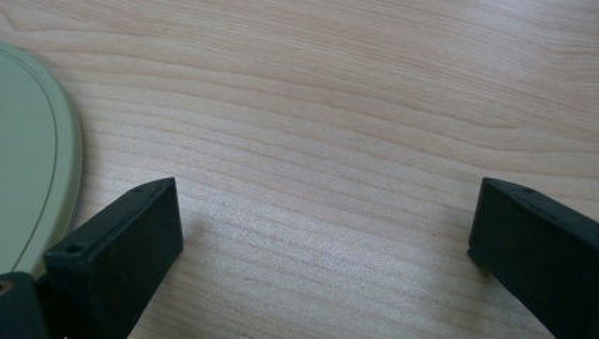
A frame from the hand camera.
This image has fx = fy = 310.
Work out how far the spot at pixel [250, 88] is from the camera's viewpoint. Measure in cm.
Roughly 12.4 centimeters.
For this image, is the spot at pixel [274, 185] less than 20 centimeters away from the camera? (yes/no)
Yes.
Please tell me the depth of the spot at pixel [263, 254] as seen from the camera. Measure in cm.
Roughly 9.4 centimeters.
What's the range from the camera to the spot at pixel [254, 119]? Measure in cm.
Roughly 11.7 centimeters.
